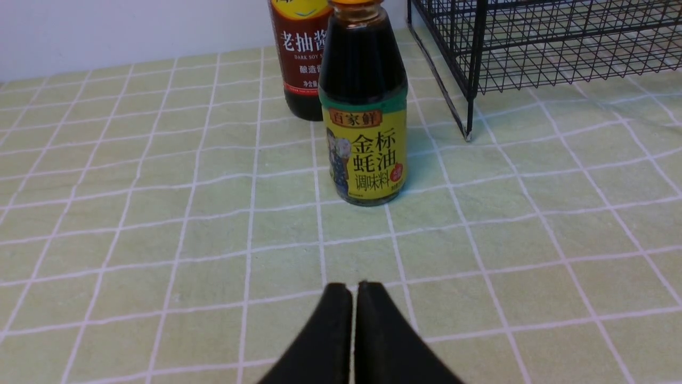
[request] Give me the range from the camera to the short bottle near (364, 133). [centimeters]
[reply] In this image, the depth of the short bottle near (364, 133) is roughly 29.4cm.
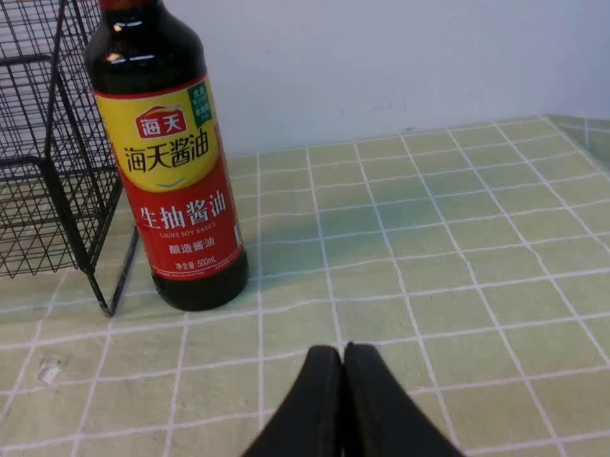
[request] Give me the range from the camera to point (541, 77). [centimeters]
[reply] In this image, the depth of point (541, 77) is roughly 56.0cm.
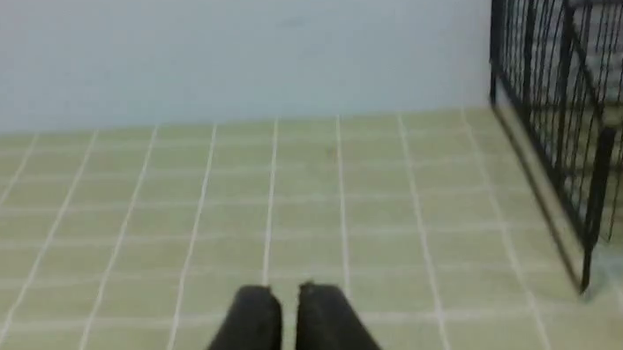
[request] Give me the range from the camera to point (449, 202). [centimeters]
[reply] In this image, the depth of point (449, 202) is roughly 51.5cm.
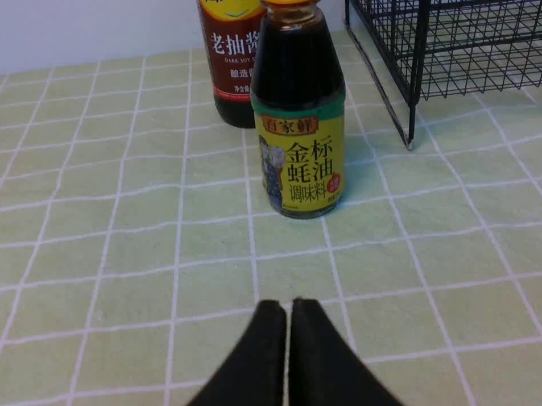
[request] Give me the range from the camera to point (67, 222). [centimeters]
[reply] In this image, the depth of point (67, 222) is roughly 35.6cm.
